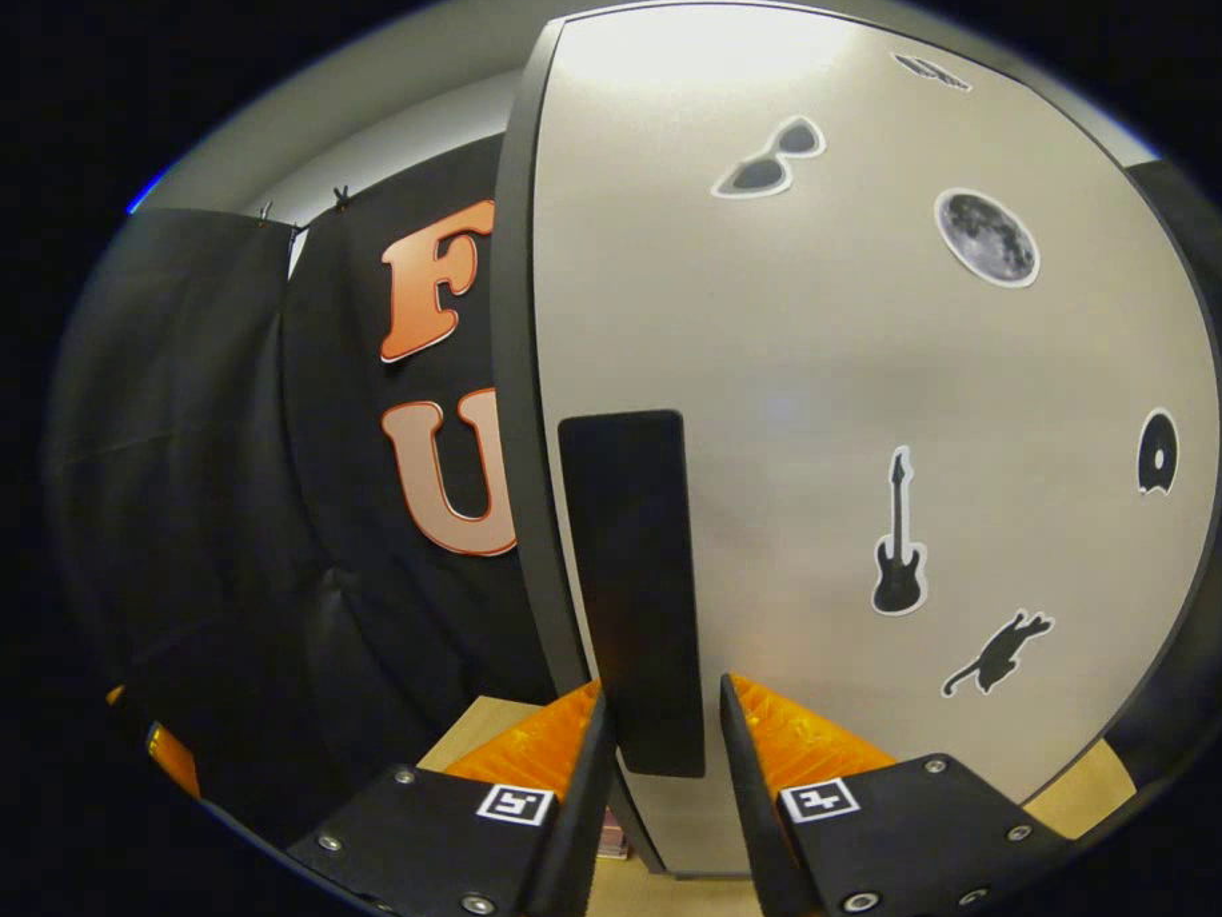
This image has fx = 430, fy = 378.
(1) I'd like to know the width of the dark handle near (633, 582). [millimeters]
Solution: 31 millimeters
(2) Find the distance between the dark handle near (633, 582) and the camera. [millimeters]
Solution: 112 millimeters
